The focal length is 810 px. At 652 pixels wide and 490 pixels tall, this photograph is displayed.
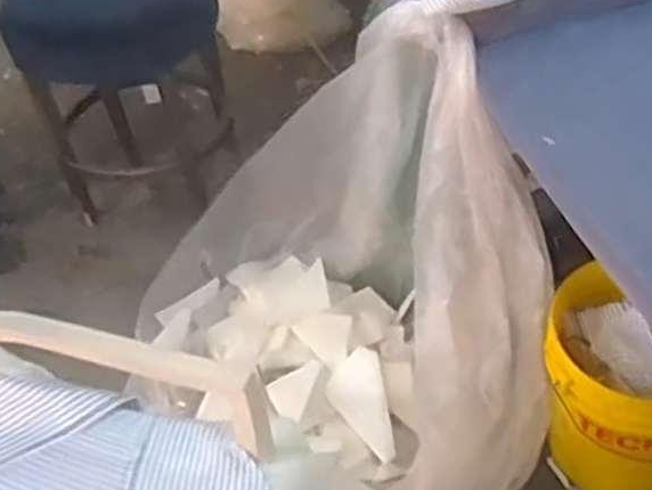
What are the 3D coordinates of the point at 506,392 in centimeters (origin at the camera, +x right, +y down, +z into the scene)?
(31.8, 26.0, 139.9)

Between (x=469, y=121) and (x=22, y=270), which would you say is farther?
(x=22, y=270)

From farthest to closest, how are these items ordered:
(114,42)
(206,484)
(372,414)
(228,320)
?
(114,42)
(228,320)
(372,414)
(206,484)

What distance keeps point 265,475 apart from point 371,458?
1.722ft

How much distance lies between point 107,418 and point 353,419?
0.536 metres

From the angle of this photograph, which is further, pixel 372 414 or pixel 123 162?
pixel 123 162

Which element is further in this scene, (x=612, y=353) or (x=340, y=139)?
(x=340, y=139)

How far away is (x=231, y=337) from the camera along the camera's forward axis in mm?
1760

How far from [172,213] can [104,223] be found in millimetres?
169

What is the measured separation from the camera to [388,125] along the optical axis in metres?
1.520

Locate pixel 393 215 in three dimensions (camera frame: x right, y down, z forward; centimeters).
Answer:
(14.1, -6.0, 166.8)

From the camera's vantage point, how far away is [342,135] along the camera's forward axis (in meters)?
1.640

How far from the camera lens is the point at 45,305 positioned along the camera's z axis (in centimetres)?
201.4

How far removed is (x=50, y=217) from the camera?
2225 mm

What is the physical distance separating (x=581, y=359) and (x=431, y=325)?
0.284 m

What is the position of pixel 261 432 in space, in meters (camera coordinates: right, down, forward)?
(-0.080, 0.239, 1.053)

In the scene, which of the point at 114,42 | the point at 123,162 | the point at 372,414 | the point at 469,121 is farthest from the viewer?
the point at 123,162

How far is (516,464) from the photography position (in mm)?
1407

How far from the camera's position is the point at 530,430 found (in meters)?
1.408

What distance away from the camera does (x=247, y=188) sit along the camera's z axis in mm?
1864

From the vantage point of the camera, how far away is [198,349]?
1.750 m

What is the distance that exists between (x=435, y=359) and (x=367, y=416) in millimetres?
229

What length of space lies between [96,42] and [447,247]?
3.596 ft
